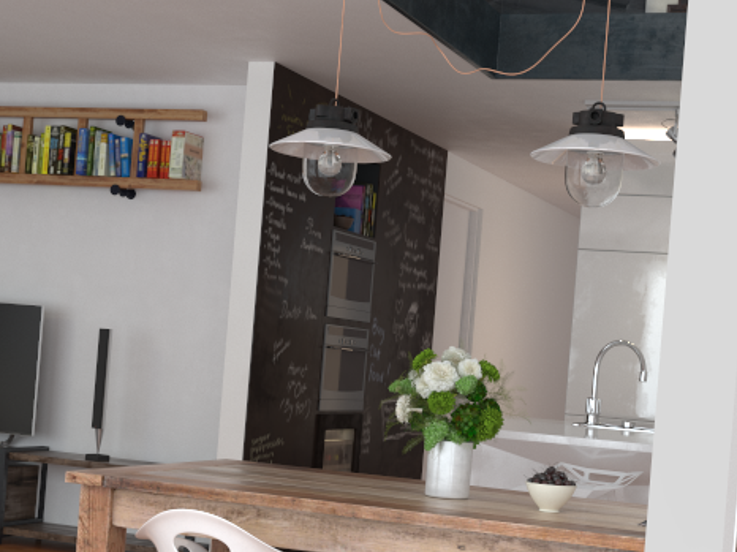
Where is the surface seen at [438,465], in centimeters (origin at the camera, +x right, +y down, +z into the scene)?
(20, 55, 404)

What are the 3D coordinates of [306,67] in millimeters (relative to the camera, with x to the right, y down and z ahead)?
(-297, -1005, 6890)

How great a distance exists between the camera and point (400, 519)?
11.9 ft

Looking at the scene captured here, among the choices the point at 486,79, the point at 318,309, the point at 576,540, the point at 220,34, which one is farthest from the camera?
the point at 318,309

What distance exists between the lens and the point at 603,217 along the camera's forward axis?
7682 millimetres

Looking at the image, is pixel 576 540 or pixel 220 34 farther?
pixel 220 34

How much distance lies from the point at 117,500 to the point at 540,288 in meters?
7.54

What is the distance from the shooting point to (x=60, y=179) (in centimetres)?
772

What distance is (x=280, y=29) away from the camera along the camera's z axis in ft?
20.1

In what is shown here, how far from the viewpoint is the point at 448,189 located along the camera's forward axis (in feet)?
30.0

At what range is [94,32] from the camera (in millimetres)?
6563

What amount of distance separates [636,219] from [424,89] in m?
1.41

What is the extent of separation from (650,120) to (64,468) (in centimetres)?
369

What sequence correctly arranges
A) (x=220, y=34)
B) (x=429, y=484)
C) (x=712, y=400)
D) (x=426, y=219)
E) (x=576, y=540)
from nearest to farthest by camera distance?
(x=712, y=400)
(x=576, y=540)
(x=429, y=484)
(x=220, y=34)
(x=426, y=219)

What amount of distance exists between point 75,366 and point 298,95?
6.55 ft

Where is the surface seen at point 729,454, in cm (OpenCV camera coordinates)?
(40, 20, 152)

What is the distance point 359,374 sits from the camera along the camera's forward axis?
7.94 m

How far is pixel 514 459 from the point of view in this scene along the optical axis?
5824 millimetres

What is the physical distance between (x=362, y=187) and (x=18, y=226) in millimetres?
1928

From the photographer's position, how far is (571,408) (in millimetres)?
7654

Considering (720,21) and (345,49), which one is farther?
(345,49)

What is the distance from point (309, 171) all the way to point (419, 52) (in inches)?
86.7

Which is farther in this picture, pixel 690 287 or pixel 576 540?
pixel 576 540
